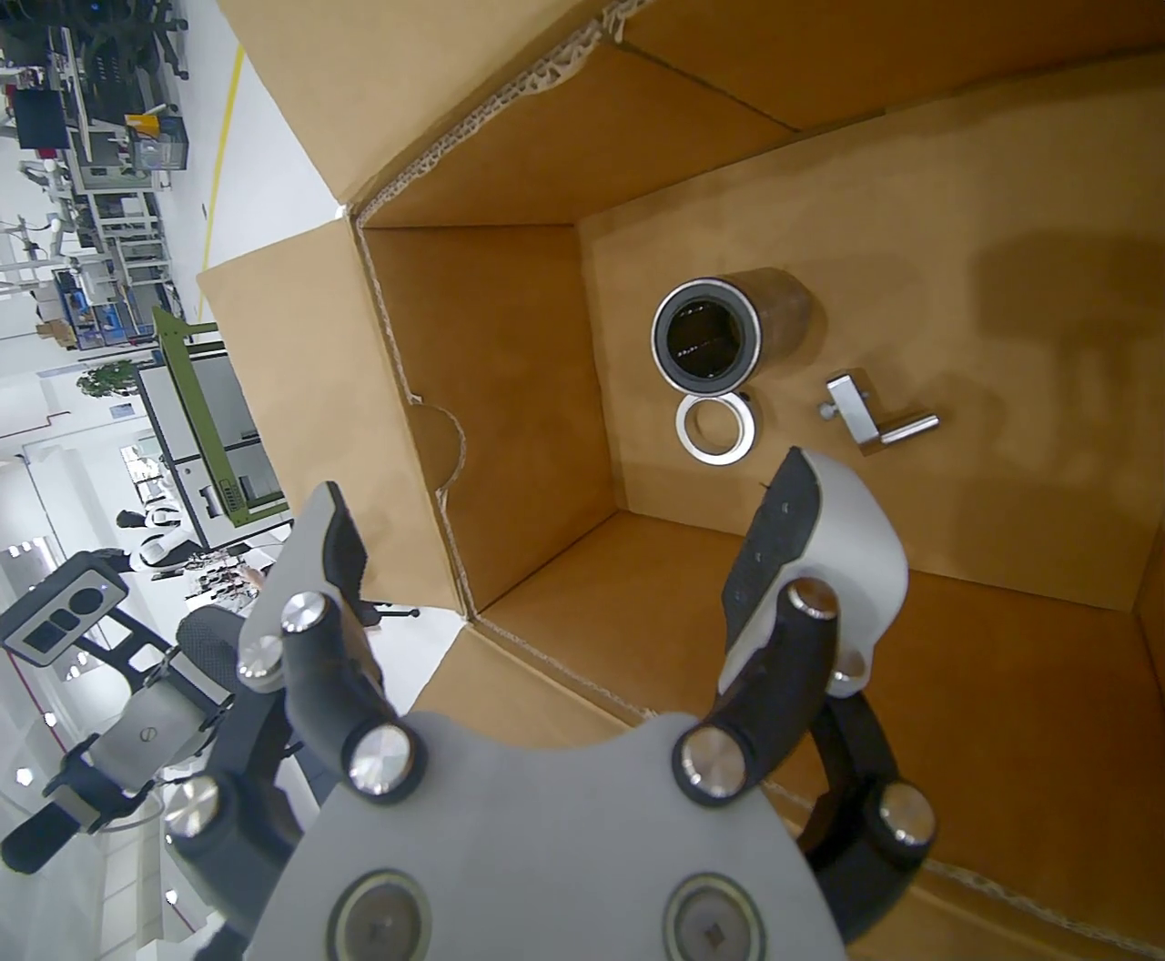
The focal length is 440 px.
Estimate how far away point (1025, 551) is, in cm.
18.4
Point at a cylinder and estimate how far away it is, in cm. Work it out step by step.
Position in the image: (714, 331)
Opposite edges: (699, 278), (758, 369)
Size in the image = √((758 - 699)² + (369 - 278)²) = 108 px
Real size ≈ 4.4 cm
Distance = focal length × real size / size in the image = 440 × 4.4 / 108 = 17.9 cm
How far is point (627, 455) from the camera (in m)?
0.34
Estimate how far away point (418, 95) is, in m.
0.13
